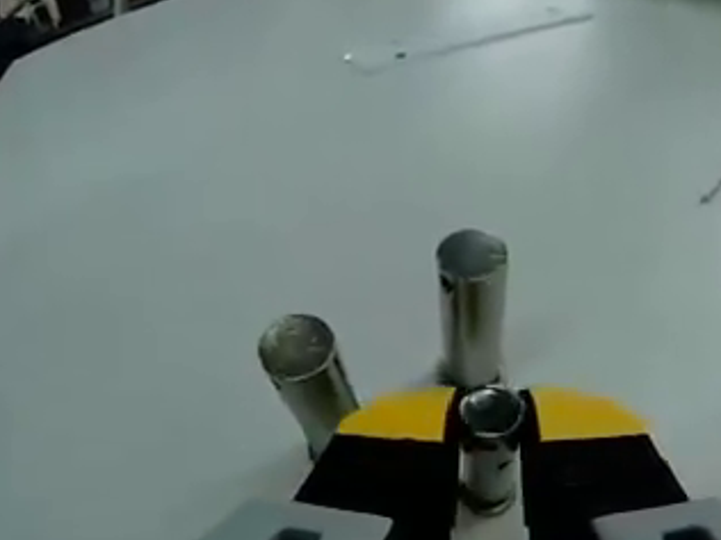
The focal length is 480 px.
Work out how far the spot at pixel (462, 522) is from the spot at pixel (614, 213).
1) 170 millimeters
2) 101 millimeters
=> 1) 170 millimeters
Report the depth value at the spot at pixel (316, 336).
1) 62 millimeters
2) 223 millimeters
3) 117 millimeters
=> 3) 117 millimeters
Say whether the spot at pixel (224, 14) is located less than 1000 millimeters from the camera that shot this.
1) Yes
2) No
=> 1) Yes
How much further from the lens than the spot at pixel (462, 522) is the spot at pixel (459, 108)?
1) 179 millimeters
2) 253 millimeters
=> 1) 179 millimeters
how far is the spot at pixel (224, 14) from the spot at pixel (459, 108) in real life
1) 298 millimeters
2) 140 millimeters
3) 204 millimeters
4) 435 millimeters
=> 4) 435 millimeters
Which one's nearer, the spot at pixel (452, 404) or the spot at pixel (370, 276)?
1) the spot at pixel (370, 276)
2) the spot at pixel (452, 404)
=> 2) the spot at pixel (452, 404)
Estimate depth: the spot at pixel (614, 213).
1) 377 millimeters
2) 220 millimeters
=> 2) 220 millimeters
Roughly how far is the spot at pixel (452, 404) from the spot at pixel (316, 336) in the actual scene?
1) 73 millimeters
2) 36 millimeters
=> 2) 36 millimeters
